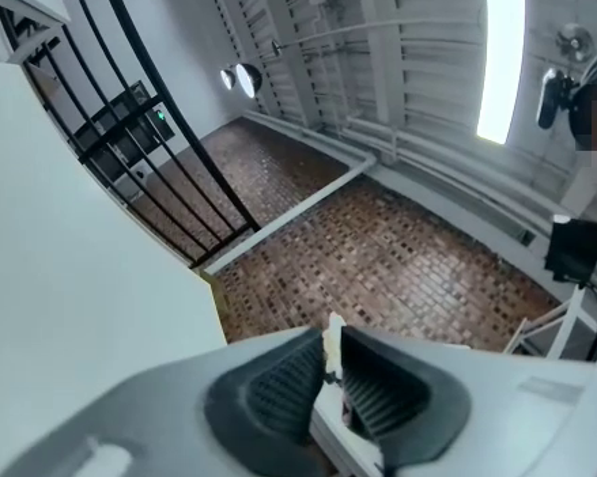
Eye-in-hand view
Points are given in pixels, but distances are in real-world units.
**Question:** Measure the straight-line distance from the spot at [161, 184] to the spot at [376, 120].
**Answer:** 415.0cm

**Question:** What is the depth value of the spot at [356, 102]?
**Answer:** 215.1cm

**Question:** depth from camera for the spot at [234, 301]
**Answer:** 168.9cm

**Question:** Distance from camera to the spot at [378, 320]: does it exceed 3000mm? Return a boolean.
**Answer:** false

